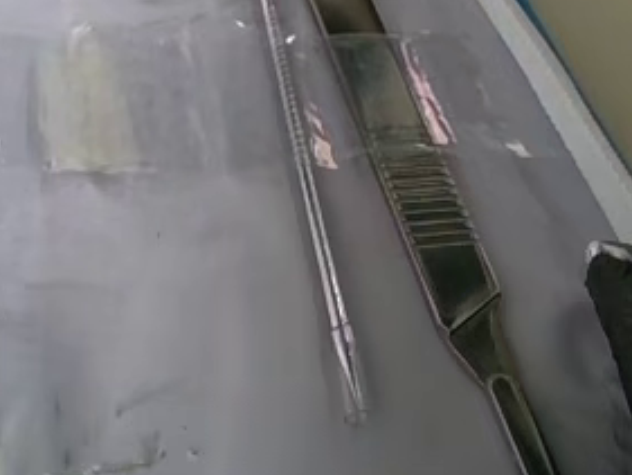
Q1. What is the distance between the camera and pixel <360, 372>? (Unit: cm)
A1. 9.8

Q2. What is the distance between the camera and pixel <129, 469>? (Unit: cm)
A2. 9.0

Q3. What is the distance between the camera and pixel <41, 201>? (Unit: cm)
A3. 11.1

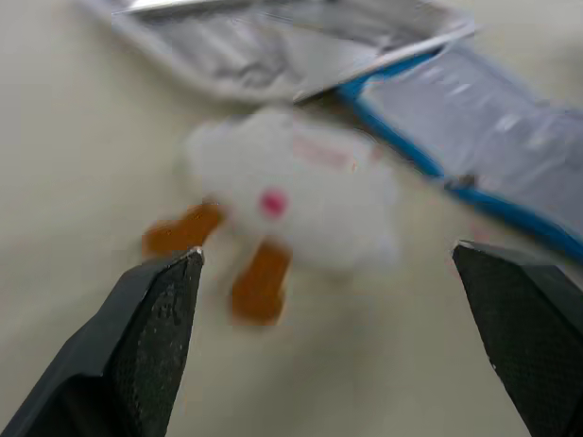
Q4. What is the distance between the camera and pixel <137, 356>? (Unit: cm)
A4. 6.1

Q5. What is the distance between the camera and pixel <488, 350>? (Unit: cm)
A5. 8.5

Q6. What is the distance between the camera and pixel <470, 192>? (Unit: cm)
A6. 18.3

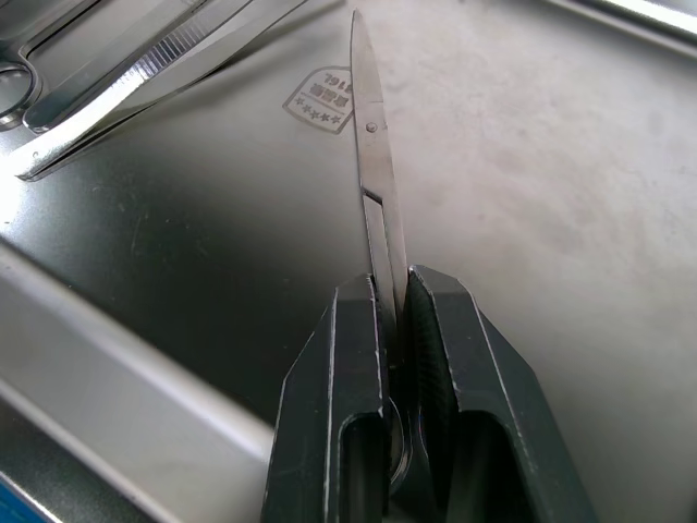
Q7. What is the distance between the camera and pixel <149, 31>? (Unit: cm)
A7. 13.3

Q8. What is the distance between the camera and pixel <451, 119>? (Unit: cm)
A8. 12.7

Q9. What is the distance between the camera and pixel <255, 132>? (Unit: cm)
A9. 12.4

